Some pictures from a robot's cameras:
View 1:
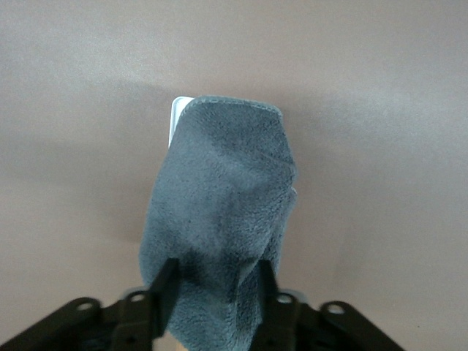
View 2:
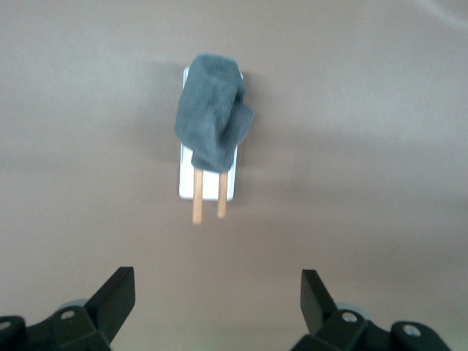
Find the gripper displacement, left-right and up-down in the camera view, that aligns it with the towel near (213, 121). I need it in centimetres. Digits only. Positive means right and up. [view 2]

[-1.9, +11.6]

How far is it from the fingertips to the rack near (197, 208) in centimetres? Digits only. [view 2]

28.7

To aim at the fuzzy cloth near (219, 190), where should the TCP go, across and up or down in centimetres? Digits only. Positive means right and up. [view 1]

[+0.1, +5.6]

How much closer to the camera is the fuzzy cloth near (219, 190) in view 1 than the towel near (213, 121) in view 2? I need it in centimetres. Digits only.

20.2

